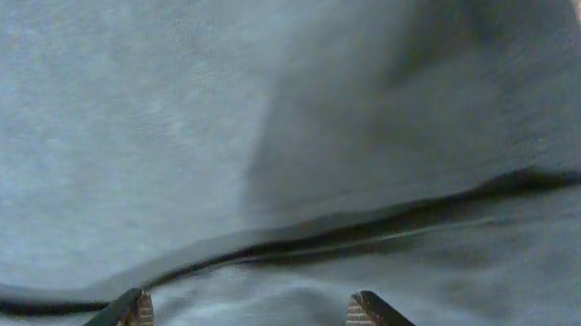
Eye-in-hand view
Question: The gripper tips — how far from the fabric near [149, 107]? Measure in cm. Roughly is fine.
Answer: The fingertips are 9 cm from the fabric near [149, 107].

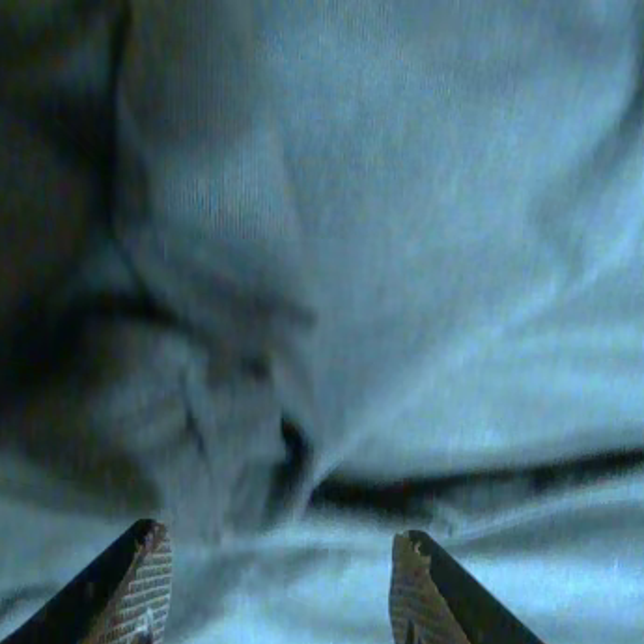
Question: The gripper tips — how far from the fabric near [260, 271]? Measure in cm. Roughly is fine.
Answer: The fingertips are 7 cm from the fabric near [260, 271].

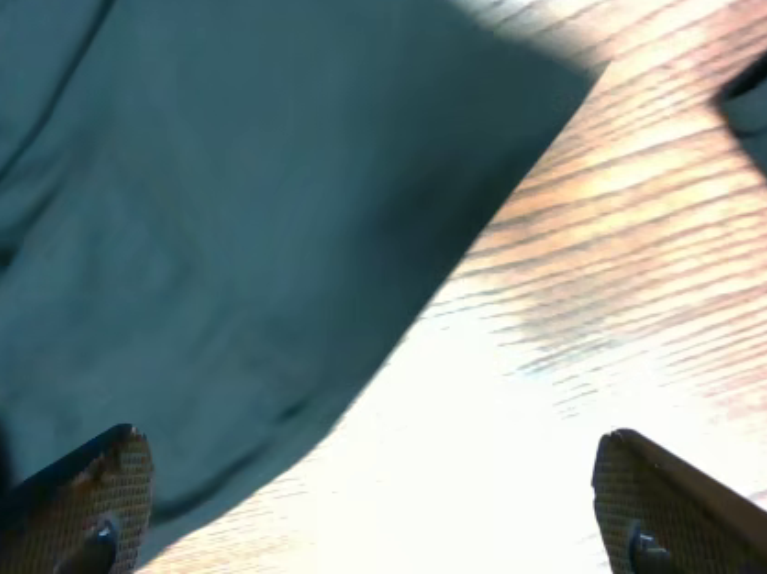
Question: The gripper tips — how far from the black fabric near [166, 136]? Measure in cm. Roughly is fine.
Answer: The fingertips are 19 cm from the black fabric near [166, 136].

